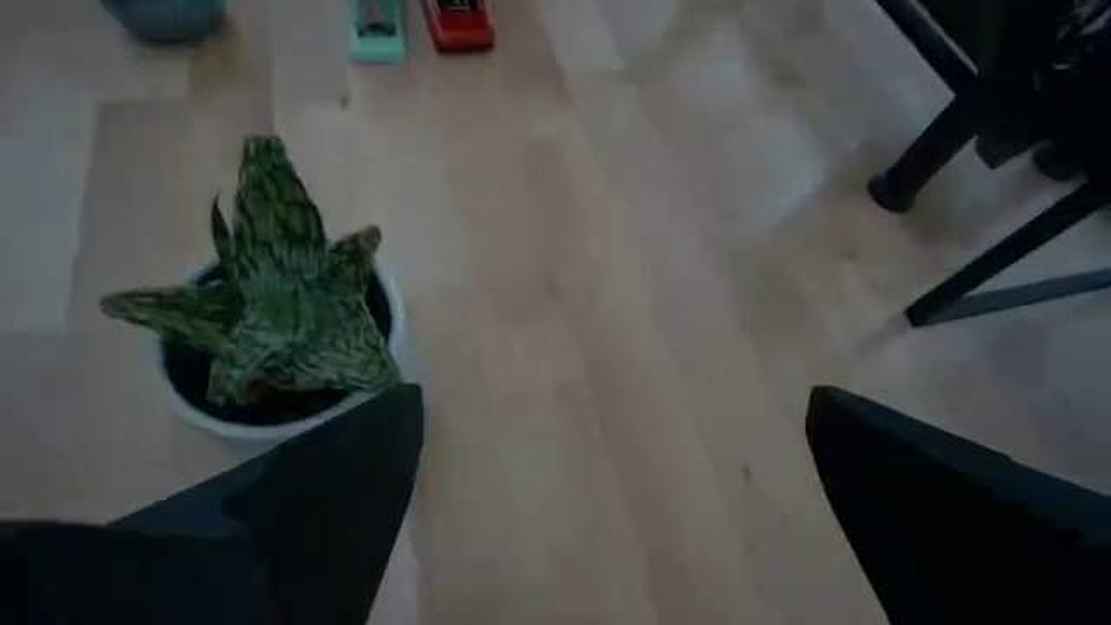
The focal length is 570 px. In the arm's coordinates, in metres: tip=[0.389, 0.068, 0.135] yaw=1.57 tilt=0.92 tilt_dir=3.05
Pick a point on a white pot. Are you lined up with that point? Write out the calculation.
White pot: at (233, 431)
Where the gripper would land if lowered vertically: (545, 537)
Gap right in the image ~ -0.096 m
Gap up in the image ~ 0.013 m
Image right, in the arm's axes = (cos(yaw), sin(yaw)) = (cos(1.57), sin(1.57)) = (0.001, 1.000)
Image up, in the arm's axes = (-sin(yaw), cos(yaw)) = (-1.000, 0.001)
Move = gap right * image right + gap up * image up = -0.096 * (0.001, 1.000) + 0.013 * (-1.000, 0.001) = (-0.013, -0.096) m
Target = tip + move = (0.389, 0.068) + (-0.013, -0.096) = (0.376, -0.028) m
Distance to move = sqrt((-0.013)**2 + (-0.096)**2) = 0.097 m
Lined up (within 0.02 m)? 0.097 >= 0.02, so no
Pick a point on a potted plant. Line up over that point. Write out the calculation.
Potted plant: at (280, 323)
Where the gripper would land if lowered vertically: (545, 537)
Gap right in the image ~ -0.083 m
Gap up in the image ~ 0.037 m
Image right, in the arm's axes = (cos(yaw), sin(yaw)) = (cos(1.57), sin(1.57)) = (0.001, 1.000)
Image up, in the arm's axes = (-sin(yaw), cos(yaw)) = (-1.000, 0.001)
Move = gap right * image right + gap up * image up = -0.083 * (0.001, 1.000) + 0.037 * (-1.000, 0.001) = (-0.037, -0.083) m
Target = tip + move = (0.389, 0.068) + (-0.037, -0.083) = (0.352, -0.015) m
Distance to move = sqrt((-0.037)**2 + (-0.083)**2) = 0.091 m
Already lined up (within 0.02 m)? 0.091 >= 0.02, so no
